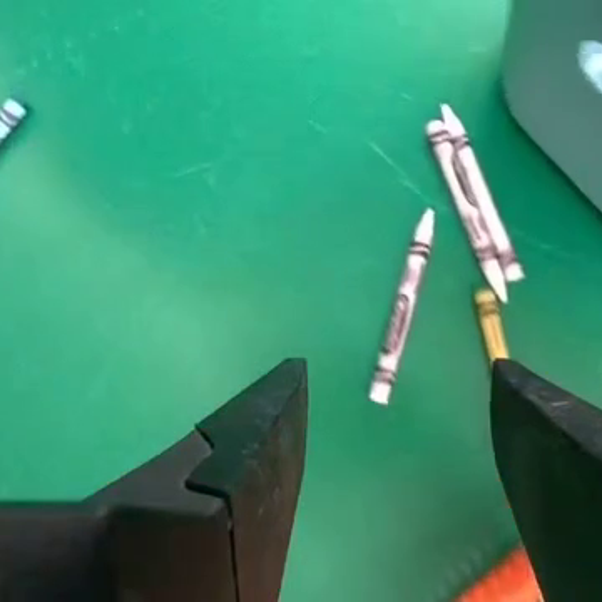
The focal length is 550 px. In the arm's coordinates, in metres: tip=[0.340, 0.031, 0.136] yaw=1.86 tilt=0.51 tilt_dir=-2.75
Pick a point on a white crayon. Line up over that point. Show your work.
White crayon: pixel (397, 335)
Going straight down, the gripper lands at: (395, 387)
Gap right in the image ~ 0.001 m
Gap up in the image ~ 0.024 m
Image right, in the arm's axes = (cos(yaw), sin(yaw)) = (cos(1.86), sin(1.86)) = (-0.285, 0.958)
Image up, in the arm's axes = (-sin(yaw), cos(yaw)) = (-0.958, -0.285)
Move = gap right * image right + gap up * image up = 0.001 * (-0.285, 0.958) + 0.024 * (-0.958, -0.285) = (-0.023, -0.006) m
New position = tip + move = (0.340, 0.031) + (-0.023, -0.006) = (0.317, 0.025) m
Length of the move = sqrt((-0.023)**2 + (-0.006)**2) = 0.024 m
Lined up already (within 0.02 m)? 0.024 >= 0.02, so no
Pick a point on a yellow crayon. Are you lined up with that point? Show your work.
Yellow crayon: pixel (485, 298)
Going straight down, the gripper lands at: (395, 387)
Gap right in the image ~ 0.041 m
Gap up in the image ~ 0.041 m
Image right, in the arm's axes = (cos(yaw), sin(yaw)) = (cos(1.86), sin(1.86)) = (-0.285, 0.958)
Image up, in the arm's axes = (-sin(yaw), cos(yaw)) = (-0.958, -0.285)
Move = gap right * image right + gap up * image up = 0.041 * (-0.285, 0.958) + 0.041 * (-0.958, -0.285) = (-0.051, 0.028) m
New position = tip + move = (0.340, 0.031) + (-0.051, 0.028) = (0.289, 0.059) m
Length of the move = sqrt((-0.051)**2 + 0.028**2) = 0.058 m
Lined up (within 0.02 m)? 0.058 >= 0.02, so no
